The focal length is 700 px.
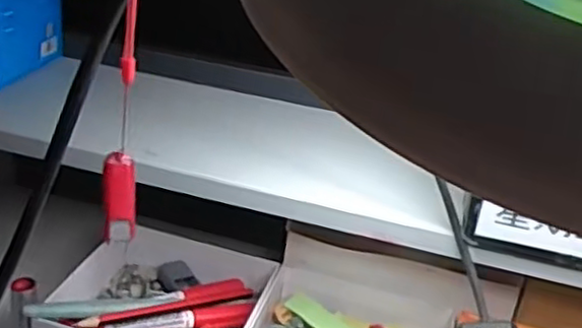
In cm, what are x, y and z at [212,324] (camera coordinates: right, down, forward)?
(-5.6, 11.5, 49.8)

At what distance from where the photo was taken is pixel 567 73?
17.5 centimetres

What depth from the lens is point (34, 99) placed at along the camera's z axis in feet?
1.93

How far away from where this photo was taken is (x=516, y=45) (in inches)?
7.14

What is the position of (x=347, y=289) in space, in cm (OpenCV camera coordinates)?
(4.2, 9.5, 53.2)

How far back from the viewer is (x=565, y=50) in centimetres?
17.8

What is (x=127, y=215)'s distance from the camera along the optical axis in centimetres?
35.8

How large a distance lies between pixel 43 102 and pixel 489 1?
496 millimetres

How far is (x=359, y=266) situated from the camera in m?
0.54

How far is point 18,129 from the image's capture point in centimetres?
58.9

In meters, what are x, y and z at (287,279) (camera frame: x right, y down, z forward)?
(-0.003, 0.088, 0.530)

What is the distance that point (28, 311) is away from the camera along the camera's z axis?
44.2 cm

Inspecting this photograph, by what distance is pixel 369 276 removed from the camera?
21.04 inches
